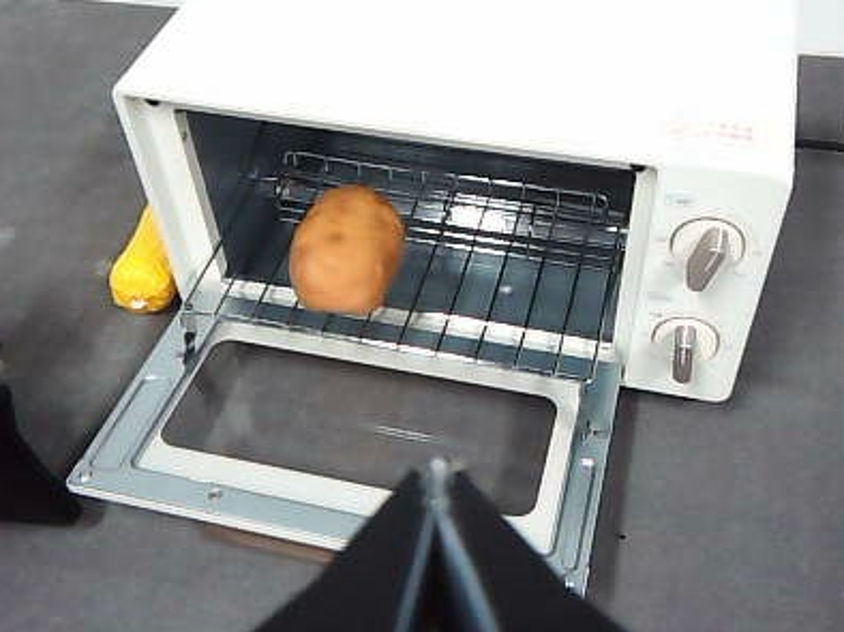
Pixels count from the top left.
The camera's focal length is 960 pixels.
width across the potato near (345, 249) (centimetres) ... 6
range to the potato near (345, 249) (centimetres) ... 53
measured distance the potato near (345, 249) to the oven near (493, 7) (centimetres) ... 17
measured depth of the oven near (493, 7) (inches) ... 22
